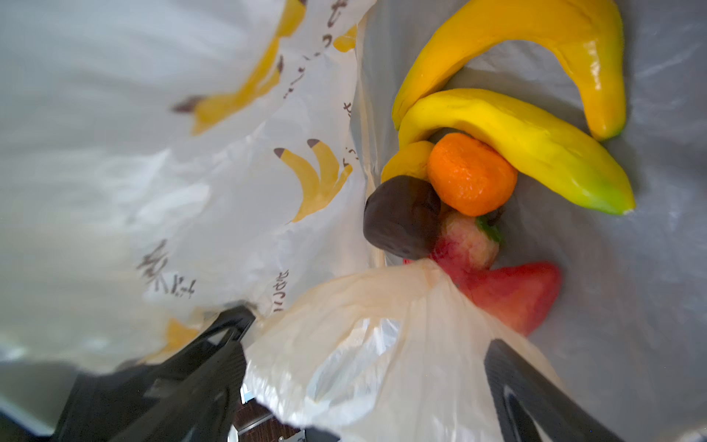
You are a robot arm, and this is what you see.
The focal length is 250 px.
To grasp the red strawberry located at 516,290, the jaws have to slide right.
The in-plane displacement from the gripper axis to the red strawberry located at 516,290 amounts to 0.103 metres to the right and 0.022 metres down.
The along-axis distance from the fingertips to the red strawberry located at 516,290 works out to 0.061 metres.
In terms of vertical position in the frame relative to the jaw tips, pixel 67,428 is further down.
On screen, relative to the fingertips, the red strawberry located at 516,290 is higher.
